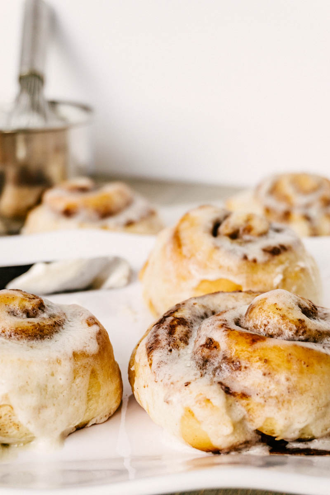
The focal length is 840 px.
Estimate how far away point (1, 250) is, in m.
0.455
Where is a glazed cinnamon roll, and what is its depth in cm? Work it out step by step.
Location: (226, 259)
Edge pixels: (146, 262), (309, 255)
Size in pixels = √((309 - 146)² + (262 - 255)²) = 163 px
Actual size ≈ 7.6 cm
Depth = focal length · actual size / size in pixels = 840 · 7.6 / 163 = 39.2 cm
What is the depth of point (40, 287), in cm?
42.2
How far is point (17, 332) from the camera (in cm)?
31.5
